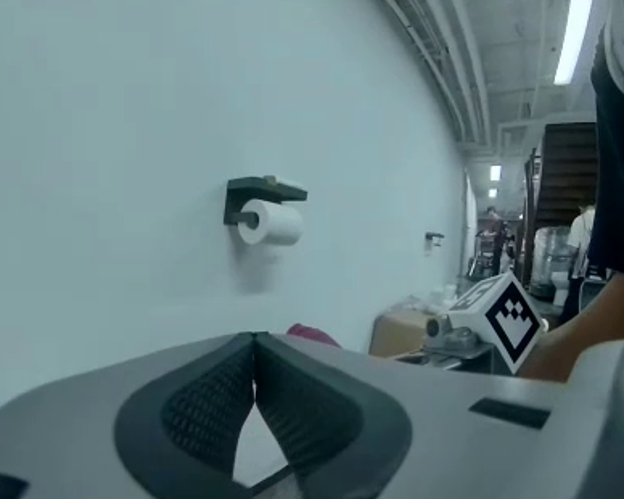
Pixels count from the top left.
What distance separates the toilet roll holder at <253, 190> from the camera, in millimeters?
449 mm or so.
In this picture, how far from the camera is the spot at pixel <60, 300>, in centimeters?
Somewhere near 25.7 cm.
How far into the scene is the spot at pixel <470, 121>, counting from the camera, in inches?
It's 106.3 in away.
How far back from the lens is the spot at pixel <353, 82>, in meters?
0.860 m or so.
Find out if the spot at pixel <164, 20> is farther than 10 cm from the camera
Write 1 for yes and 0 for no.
1
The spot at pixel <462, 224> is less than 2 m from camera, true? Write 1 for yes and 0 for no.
0
